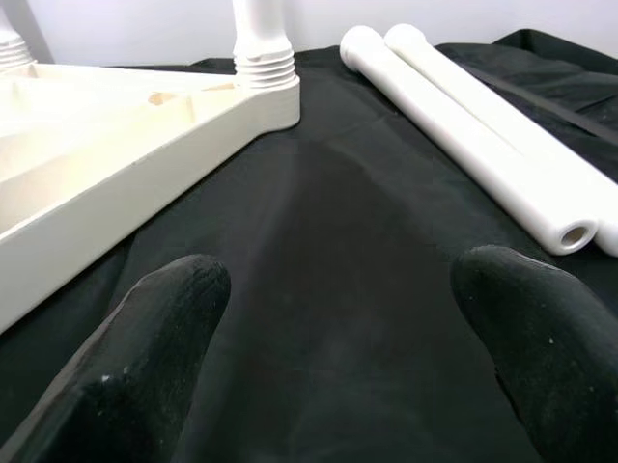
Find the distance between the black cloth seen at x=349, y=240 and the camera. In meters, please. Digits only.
0.198

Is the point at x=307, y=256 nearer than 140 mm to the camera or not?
No.

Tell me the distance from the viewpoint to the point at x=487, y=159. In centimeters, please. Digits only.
22.4

